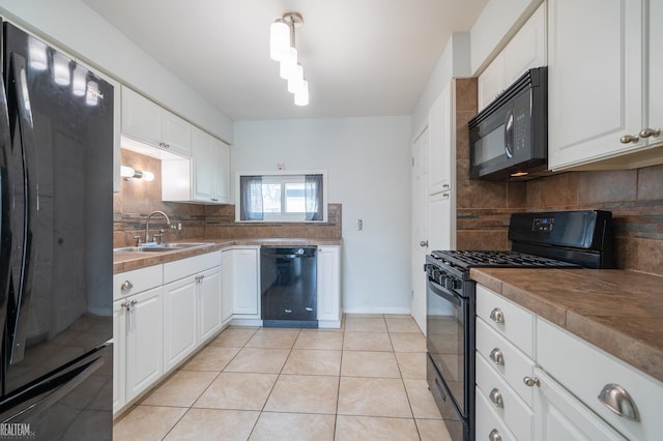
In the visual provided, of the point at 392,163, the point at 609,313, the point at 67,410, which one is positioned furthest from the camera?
the point at 392,163

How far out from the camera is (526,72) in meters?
1.29

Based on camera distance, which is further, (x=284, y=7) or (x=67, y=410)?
(x=284, y=7)

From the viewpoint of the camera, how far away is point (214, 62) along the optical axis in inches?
90.2

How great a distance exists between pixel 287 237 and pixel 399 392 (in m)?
2.22

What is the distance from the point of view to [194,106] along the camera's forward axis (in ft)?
9.07

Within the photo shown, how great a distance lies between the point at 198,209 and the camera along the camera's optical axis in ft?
11.6

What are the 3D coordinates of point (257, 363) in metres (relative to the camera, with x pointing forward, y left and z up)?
(2.27, 0.61, -1.18)

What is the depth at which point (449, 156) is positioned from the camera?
79.5 inches

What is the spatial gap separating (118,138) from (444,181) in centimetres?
233

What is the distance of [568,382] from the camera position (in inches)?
28.3

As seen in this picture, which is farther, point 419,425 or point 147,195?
point 147,195

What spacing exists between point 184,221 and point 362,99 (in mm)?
2453

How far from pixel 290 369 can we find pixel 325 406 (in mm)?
520

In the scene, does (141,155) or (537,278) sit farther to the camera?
(141,155)

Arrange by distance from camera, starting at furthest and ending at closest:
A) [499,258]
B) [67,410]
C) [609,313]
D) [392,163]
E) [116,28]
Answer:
[392,163]
[116,28]
[499,258]
[67,410]
[609,313]

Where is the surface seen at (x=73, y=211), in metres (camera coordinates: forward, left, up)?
(0.96, 0.90, 0.03)

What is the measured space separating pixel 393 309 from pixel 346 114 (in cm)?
249

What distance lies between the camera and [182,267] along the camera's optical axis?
2.13 meters

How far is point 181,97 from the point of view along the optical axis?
2.57m

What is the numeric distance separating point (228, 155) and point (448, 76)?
270 centimetres

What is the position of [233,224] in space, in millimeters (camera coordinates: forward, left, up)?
(3680, 1305, -48)

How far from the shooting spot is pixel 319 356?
2.39 m
